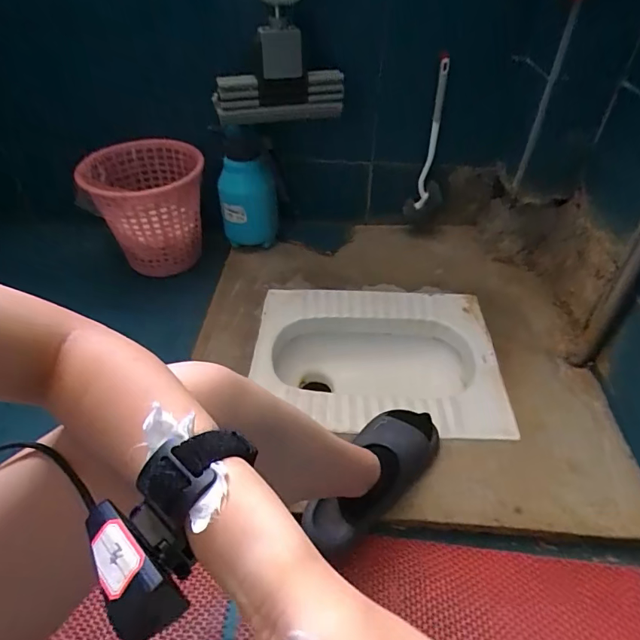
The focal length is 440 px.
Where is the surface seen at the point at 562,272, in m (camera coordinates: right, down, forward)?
(0.539, -0.106, 0.984)

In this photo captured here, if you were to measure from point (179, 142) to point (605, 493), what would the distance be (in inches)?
45.10

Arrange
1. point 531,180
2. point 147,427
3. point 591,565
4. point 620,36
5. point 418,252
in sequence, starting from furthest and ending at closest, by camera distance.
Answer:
point 418,252 → point 531,180 → point 620,36 → point 591,565 → point 147,427

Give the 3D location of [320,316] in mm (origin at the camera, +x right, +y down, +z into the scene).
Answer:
(1, -8, 1001)

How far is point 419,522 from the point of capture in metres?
0.671

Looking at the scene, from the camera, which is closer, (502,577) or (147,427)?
(147,427)

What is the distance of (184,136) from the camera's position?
1.119 metres

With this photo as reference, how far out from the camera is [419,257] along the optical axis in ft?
3.789

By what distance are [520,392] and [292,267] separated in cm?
58.2

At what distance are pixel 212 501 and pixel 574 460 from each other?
724 mm

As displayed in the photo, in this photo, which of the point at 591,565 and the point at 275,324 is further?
the point at 275,324

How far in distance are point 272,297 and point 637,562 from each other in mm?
810

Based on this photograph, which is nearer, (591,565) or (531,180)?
(591,565)

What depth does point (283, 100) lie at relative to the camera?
2.969 feet

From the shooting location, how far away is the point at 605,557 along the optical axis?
2.158 feet

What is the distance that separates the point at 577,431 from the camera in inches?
30.54

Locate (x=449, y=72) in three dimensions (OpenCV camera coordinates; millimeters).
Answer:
(294, -562, 1007)

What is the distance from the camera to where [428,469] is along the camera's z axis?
2.345 ft

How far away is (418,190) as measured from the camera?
114.2 cm

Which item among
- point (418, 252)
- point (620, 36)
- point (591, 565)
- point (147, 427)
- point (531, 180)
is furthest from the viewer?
point (418, 252)

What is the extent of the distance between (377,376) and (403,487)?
324 millimetres

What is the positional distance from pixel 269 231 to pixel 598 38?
766mm

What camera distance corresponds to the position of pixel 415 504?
682 millimetres
